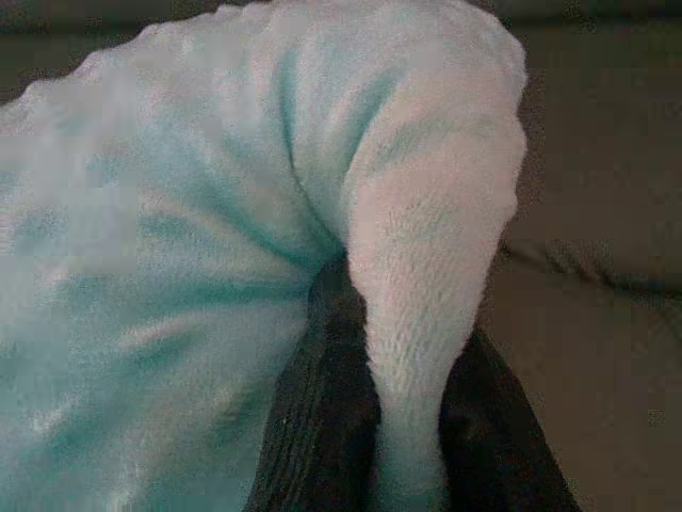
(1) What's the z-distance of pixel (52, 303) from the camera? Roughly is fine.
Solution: 0.08 m
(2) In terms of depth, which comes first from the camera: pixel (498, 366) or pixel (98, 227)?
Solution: pixel (498, 366)
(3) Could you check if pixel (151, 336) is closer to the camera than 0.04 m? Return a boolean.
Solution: false
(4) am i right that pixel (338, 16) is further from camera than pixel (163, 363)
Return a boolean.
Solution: true
